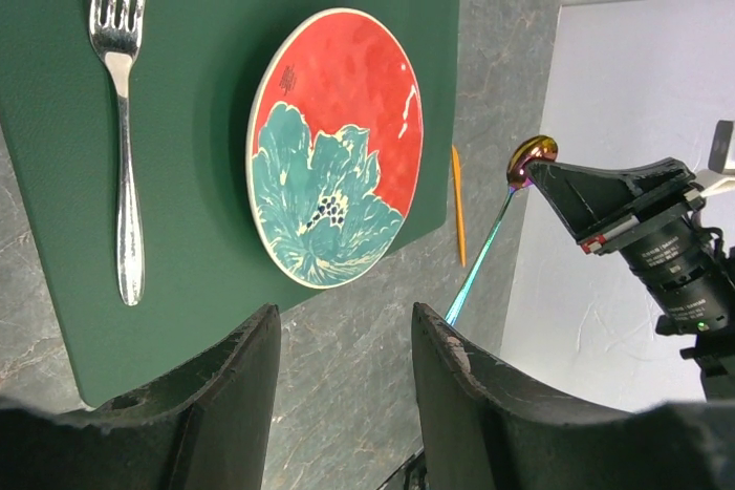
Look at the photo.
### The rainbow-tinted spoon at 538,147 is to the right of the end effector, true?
Yes.

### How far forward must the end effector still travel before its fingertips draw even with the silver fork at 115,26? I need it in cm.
~15.7 cm.

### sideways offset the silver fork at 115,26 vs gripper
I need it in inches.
Left 4.6 in.

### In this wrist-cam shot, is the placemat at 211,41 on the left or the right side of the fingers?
Left.

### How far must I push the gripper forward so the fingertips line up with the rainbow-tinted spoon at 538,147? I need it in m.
~0.252 m.

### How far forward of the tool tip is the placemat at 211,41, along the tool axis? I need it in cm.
~19.6 cm.

